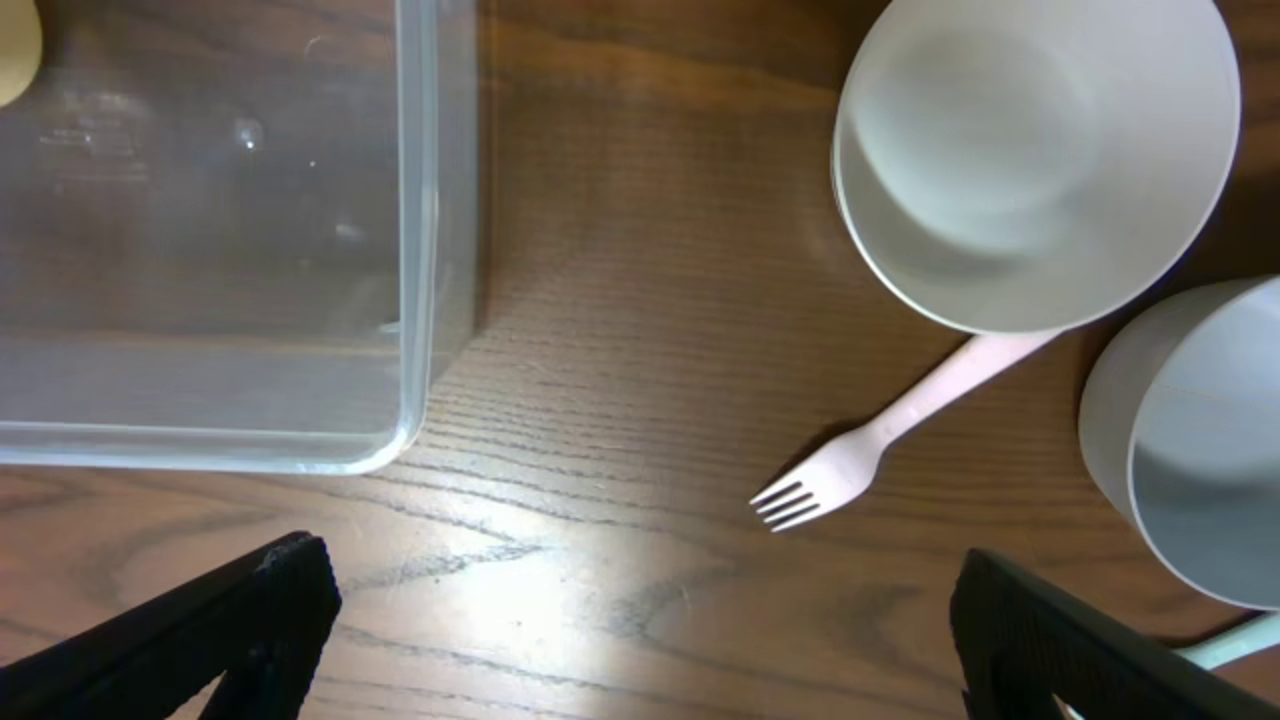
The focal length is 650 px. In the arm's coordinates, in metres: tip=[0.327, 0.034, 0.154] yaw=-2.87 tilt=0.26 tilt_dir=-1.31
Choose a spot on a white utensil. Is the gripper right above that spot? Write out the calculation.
White utensil: pixel (829, 479)
Spot straight below the gripper: (635, 374)
Offset right in the image ≈ 0.077 m
Offset up in the image ≈ -0.040 m
Image right, in the arm's axes = (cos(yaw), sin(yaw)) = (cos(-2.87), sin(-2.87)) = (-0.963, -0.268)
Image up, in the arm's axes = (-sin(yaw), cos(yaw)) = (0.268, -0.963)
Move = offset right × image right + offset up × image up = 0.077 × (-0.963, -0.268) + (-0.040) × (0.268, -0.963) = (-0.085, 0.018) m
Goal = tip + move = (0.327, 0.034) + (-0.085, 0.018) = (0.242, 0.052) m
Length of the move = √((-0.085)² + 0.018²) = 0.087 m
Lined up (within 0.02 m)? 0.087 ≥ 0.02, so no
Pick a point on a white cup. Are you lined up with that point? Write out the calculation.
White cup: pixel (1181, 403)
Spot straight below the gripper: (635, 374)
Offset right in the image ≈ 0.217 m
Offset up in the image ≈ -0.010 m
Image right, in the arm's axes = (cos(yaw), sin(yaw)) = (cos(-2.87), sin(-2.87)) = (-0.963, -0.268)
Image up, in the arm's axes = (-sin(yaw), cos(yaw)) = (0.268, -0.963)
Move = offset right × image right + offset up × image up = 0.217 × (-0.963, -0.268) + (-0.010) × (0.268, -0.963) = (-0.212, -0.049) m
Goal = tip + move = (0.327, 0.034) + (-0.212, -0.049) = (0.115, -0.015) m
Length of the move = √((-0.212)² + (-0.049)²) = 0.218 m
Lined up (within 0.02 m)? 0.218 ≥ 0.02, so no
